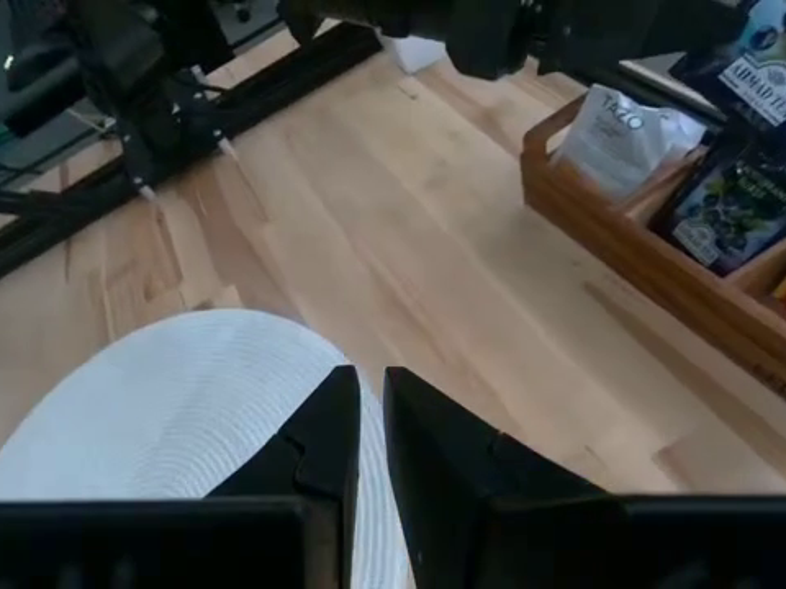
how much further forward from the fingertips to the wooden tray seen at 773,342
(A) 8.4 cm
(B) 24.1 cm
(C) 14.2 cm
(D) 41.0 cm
C
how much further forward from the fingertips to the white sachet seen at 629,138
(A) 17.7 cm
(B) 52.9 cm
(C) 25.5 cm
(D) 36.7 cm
C
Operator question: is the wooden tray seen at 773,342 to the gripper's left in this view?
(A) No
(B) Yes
A
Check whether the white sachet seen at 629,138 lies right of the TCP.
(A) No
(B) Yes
B
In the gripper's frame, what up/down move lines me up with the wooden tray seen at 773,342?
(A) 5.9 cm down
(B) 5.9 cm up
A
